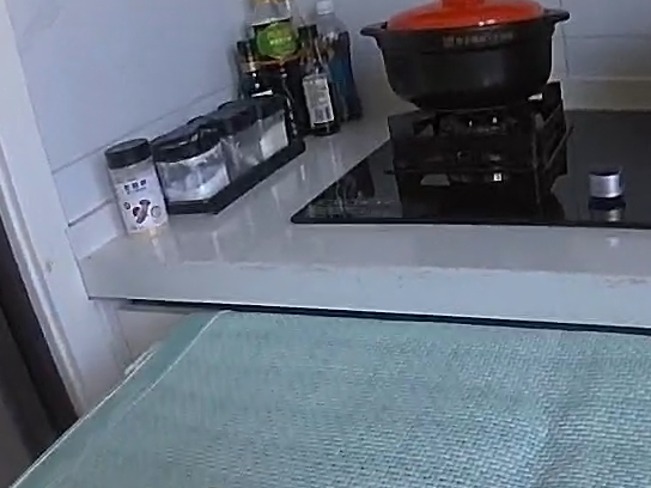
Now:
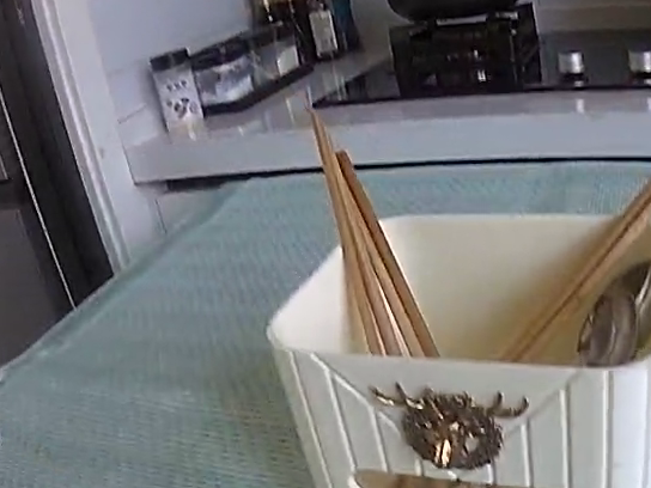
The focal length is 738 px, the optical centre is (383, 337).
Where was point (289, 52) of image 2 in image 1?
[275, 130]
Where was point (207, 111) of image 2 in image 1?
[174, 211]
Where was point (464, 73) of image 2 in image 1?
[477, 174]
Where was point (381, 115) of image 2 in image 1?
[369, 251]
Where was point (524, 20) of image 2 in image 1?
[551, 106]
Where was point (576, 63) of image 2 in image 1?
[611, 187]
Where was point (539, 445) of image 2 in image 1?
out of view
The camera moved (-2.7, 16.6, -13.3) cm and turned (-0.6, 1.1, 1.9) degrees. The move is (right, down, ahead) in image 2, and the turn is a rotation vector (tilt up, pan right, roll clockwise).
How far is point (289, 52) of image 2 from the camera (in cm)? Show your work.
Match in image 1: (275, 130)
Lens distortion: too large to triangulate
Estimated depth ≈ 113.0 cm
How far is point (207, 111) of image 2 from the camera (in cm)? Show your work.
Match in image 1: (174, 211)
Lens distortion: too large to triangulate
Estimated depth ≈ 99.8 cm
